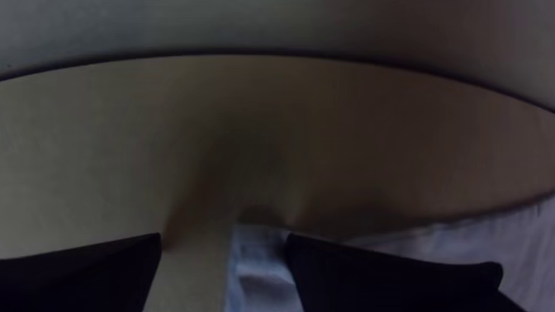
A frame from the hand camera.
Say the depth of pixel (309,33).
15.5 cm.
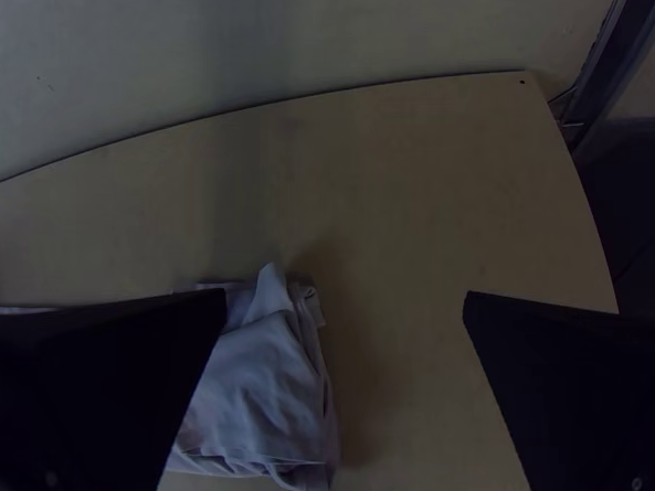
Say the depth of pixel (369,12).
34.1 cm.
